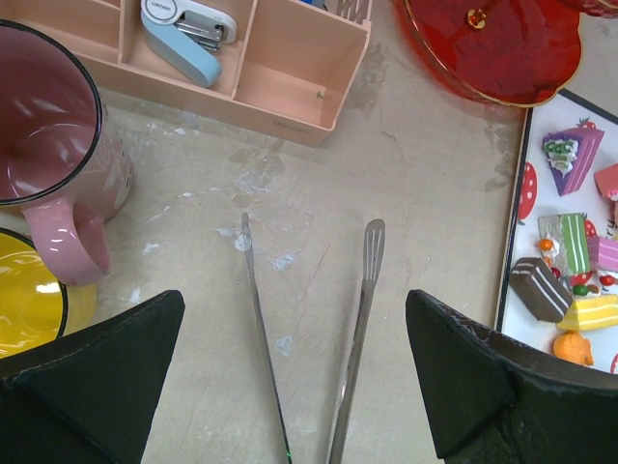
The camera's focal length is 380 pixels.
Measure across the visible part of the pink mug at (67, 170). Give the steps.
Real span ≈ 11.4 cm
Opposite edges: (67, 49), (67, 284)
Apparent span = 284 - 49 = 235 px
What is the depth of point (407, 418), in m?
0.345
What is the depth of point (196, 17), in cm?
27.1
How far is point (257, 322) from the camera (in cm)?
31.1
